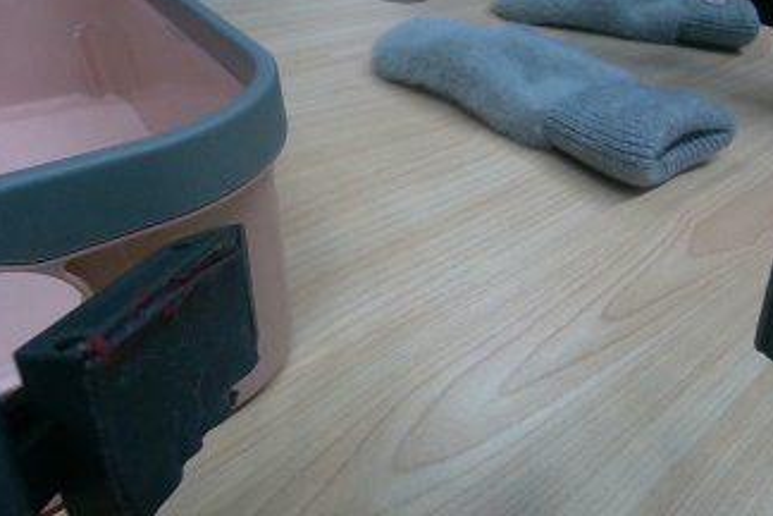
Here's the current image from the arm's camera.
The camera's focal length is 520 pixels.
the grey mitten at <547, 94> camera distance (millimeters): 276
longest side of the grey mitten at <547, 94> (millimeters): 207
